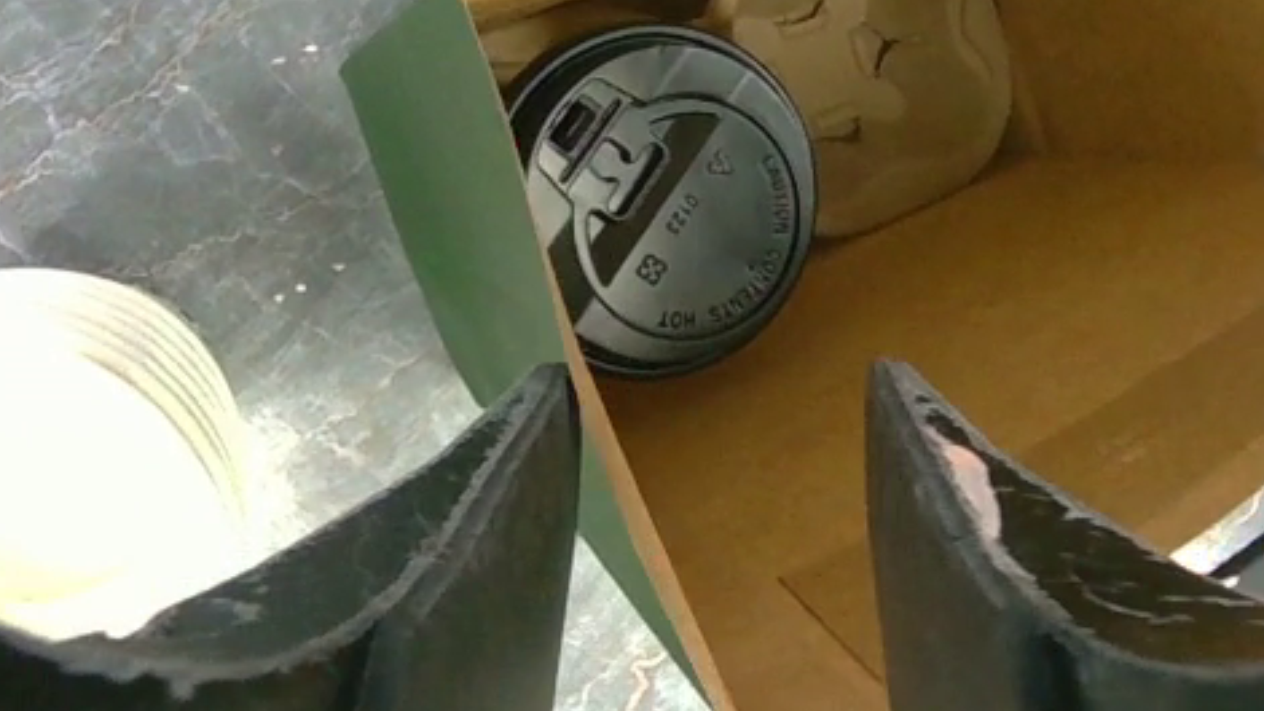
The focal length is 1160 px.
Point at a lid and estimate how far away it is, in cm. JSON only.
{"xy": [661, 138], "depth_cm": 27.9}
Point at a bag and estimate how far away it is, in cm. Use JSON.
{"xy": [1152, 315], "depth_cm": 25.3}
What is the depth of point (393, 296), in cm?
38.8
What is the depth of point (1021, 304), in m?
0.286
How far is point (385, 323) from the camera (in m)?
0.388
